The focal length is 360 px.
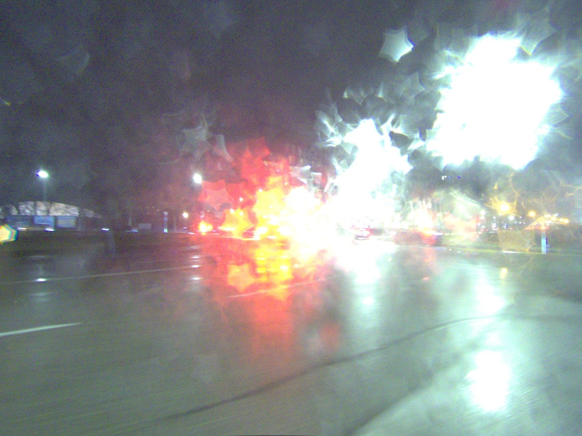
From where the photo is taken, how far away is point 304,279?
8743mm

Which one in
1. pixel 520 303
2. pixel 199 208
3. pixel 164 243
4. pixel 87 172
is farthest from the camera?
pixel 199 208

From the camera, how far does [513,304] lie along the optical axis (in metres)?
6.88

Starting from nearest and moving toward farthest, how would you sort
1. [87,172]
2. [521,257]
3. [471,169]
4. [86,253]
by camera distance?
1. [86,253]
2. [521,257]
3. [471,169]
4. [87,172]

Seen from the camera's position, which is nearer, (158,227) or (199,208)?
(158,227)

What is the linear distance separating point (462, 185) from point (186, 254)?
48.9 ft

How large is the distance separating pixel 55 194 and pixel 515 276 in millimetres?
89525

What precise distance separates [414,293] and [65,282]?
7.66m

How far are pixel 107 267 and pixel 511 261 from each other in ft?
46.2

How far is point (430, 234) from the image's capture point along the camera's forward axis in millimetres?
28702

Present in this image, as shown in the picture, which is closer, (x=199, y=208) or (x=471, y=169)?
(x=471, y=169)

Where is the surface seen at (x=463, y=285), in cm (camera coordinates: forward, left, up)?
(861, -404, -152)

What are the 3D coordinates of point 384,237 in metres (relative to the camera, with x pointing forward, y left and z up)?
(46.65, -11.92, -2.44)

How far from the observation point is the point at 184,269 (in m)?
10.1

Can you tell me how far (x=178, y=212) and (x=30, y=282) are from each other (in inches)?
2545

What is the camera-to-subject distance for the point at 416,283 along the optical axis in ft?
29.2

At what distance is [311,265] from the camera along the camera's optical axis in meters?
11.3

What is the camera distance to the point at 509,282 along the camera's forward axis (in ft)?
30.4

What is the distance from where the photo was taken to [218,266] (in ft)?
35.5

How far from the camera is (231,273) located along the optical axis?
9.47 m

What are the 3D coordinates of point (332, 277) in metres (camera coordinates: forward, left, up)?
(9.44, -1.08, -1.50)

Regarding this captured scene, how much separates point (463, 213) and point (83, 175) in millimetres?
28247

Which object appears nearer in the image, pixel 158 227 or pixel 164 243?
pixel 164 243
